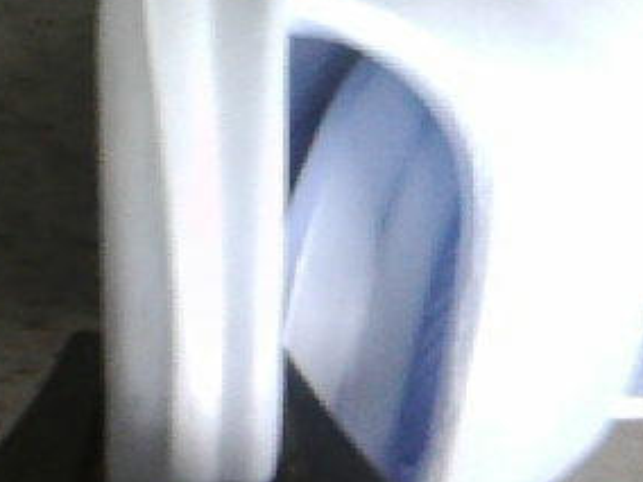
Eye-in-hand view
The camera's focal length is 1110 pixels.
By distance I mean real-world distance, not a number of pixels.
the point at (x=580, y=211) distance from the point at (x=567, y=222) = 0.3 cm
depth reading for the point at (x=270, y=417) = 9.8 cm
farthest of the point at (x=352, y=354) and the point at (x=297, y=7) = The point at (x=352, y=354)
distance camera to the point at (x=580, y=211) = 16.0 cm
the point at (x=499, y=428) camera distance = 16.2 cm
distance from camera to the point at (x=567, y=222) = 15.8 cm
